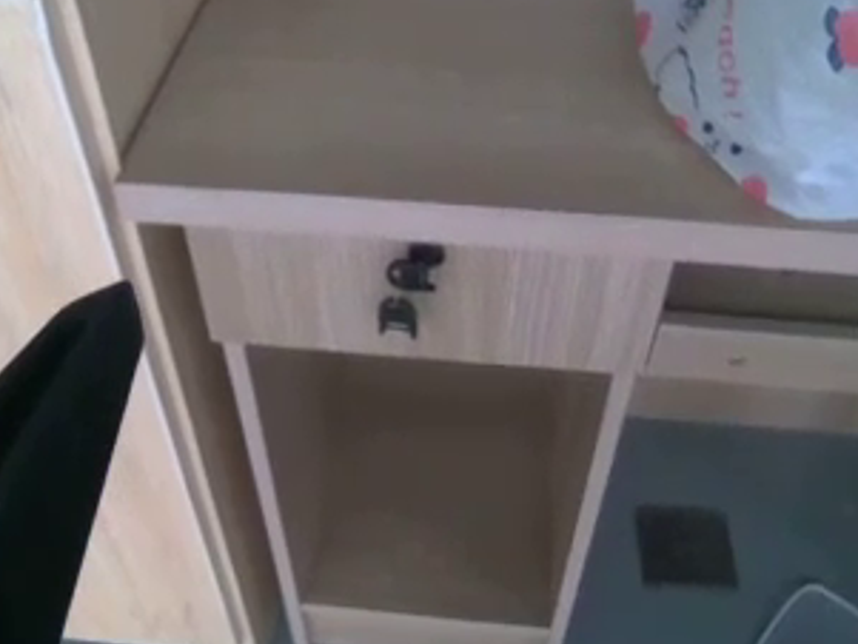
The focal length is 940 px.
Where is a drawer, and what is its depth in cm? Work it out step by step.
Pixel: (548, 312)
Opposite edges: (199, 283), (657, 318)
Size in pixels = √((657 − 199)² + (318 − 283)²) = 459 px
Actual size ≈ 28.3 cm
Depth = focal length × actual size / size in pixels = 940 × 28.3 / 459 = 58.0 cm
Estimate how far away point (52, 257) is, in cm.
56.4
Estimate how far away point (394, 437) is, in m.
1.058
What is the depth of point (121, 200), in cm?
52.5
